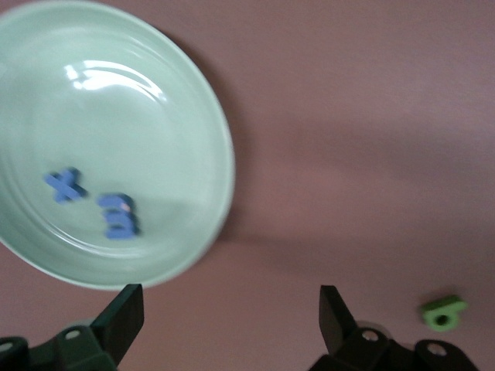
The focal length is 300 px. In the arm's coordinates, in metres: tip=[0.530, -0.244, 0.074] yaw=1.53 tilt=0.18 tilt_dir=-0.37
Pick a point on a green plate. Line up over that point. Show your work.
Green plate: at (104, 100)
Where the gripper would land: (242, 239)
Error right in the picture ~ -0.096 m
Error up in the picture ~ 0.111 m
Picture right, in the arm's axes = (cos(yaw), sin(yaw)) = (cos(1.53), sin(1.53)) = (0.041, 0.999)
Picture up, in the arm's axes = (-sin(yaw), cos(yaw)) = (-0.999, 0.041)
Move = error right * picture right + error up * picture up = -0.096 * (0.041, 0.999) + 0.111 * (-0.999, 0.041) = (-0.115, -0.091) m
New position = tip + move = (0.530, -0.244) + (-0.115, -0.091) = (0.415, -0.335) m
Distance to move = sqrt((-0.115)**2 + (-0.091)**2) = 0.147 m
Lined up already (within 0.02 m)? 0.147 >= 0.02, so no
